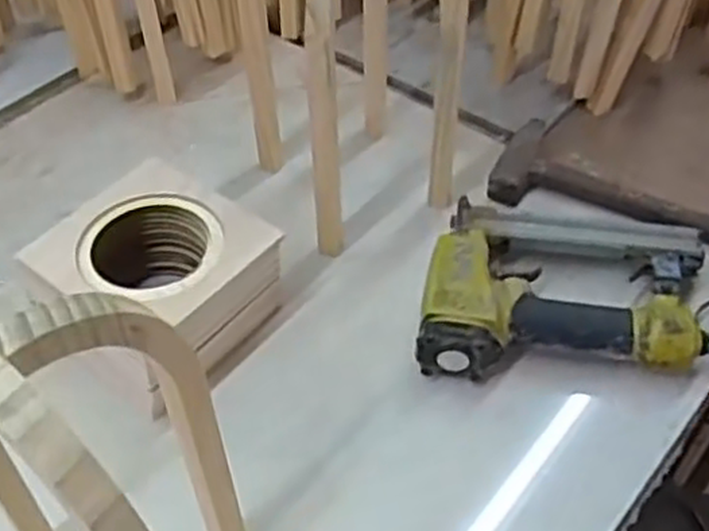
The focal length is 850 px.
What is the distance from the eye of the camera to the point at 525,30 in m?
0.718

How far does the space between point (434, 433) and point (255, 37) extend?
307 mm

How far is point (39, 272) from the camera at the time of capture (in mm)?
538

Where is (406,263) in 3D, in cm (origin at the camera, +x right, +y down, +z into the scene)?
(3.8, -0.2, 63.2)

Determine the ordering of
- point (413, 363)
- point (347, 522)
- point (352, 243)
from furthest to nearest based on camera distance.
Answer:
point (352, 243)
point (413, 363)
point (347, 522)

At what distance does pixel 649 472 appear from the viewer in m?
0.527

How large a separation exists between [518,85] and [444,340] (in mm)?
335

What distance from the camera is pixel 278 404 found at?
55.0cm

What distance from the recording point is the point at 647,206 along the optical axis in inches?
25.79

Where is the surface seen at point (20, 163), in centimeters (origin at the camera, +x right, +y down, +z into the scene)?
(-28.6, -8.7, 71.7)

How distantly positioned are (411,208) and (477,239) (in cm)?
9.1

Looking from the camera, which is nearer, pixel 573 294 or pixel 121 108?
pixel 573 294

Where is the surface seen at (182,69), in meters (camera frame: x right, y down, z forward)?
(-0.159, -0.182, 0.781)

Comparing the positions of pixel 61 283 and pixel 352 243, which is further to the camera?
pixel 352 243

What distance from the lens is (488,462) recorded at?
1.798 ft

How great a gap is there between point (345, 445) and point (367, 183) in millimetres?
244

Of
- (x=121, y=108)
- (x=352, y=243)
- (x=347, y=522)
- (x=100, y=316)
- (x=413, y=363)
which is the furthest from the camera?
(x=121, y=108)

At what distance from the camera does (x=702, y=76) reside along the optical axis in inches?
31.68

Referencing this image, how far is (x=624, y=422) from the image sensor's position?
1.761ft

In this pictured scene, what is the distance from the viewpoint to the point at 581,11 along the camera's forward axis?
689mm

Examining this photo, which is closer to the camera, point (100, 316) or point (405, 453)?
point (100, 316)

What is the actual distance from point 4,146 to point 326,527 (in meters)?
0.452

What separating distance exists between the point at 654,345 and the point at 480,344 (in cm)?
10.9
